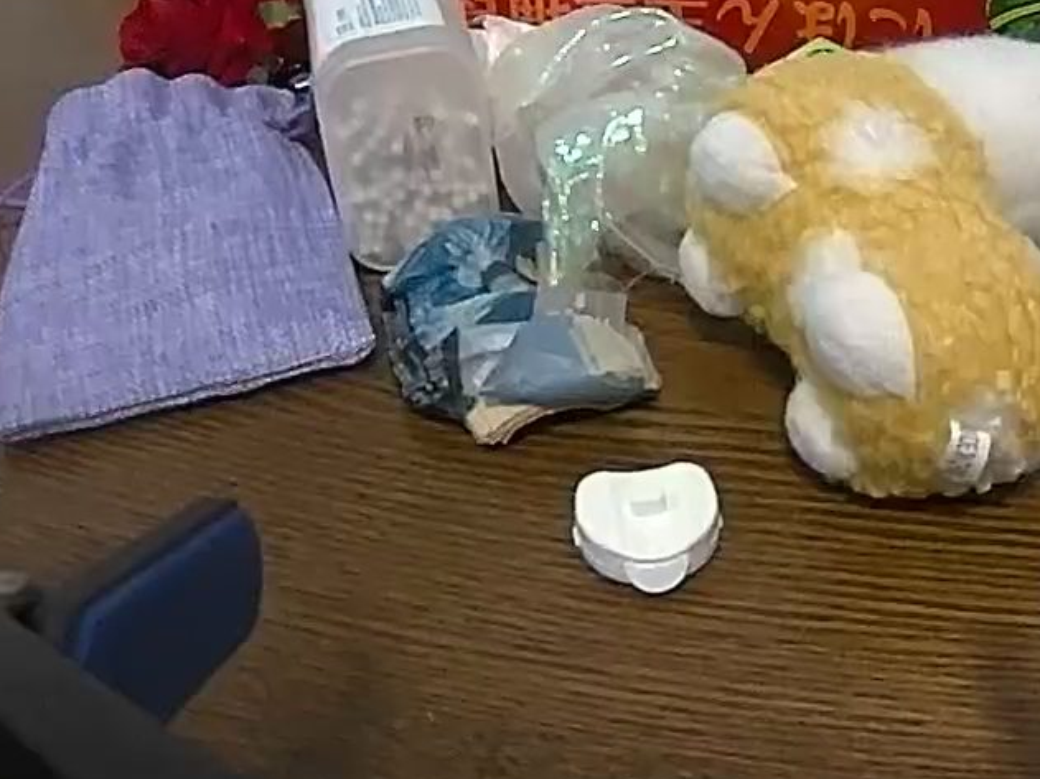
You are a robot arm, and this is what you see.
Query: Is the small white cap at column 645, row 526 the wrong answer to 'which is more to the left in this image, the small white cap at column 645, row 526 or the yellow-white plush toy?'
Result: no
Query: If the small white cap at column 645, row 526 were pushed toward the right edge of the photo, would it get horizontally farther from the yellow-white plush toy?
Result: no
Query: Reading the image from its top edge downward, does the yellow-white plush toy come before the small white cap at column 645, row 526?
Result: yes
